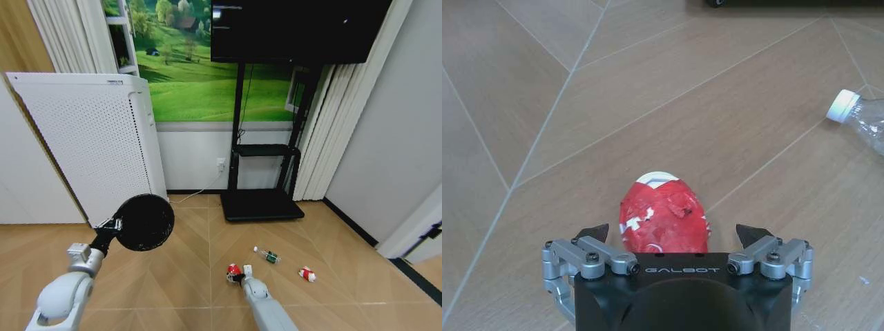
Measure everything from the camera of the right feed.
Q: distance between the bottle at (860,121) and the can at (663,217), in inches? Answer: About 9.1 in apart.
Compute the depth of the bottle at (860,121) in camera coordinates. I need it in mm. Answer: 276 mm.
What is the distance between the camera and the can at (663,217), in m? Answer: Close to 0.207 m.
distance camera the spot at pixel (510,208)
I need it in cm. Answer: It's about 25.9 cm away.
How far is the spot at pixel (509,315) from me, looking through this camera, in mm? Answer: The camera is 204 mm from the spot at pixel (509,315).
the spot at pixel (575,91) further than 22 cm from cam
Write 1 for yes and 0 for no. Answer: 1
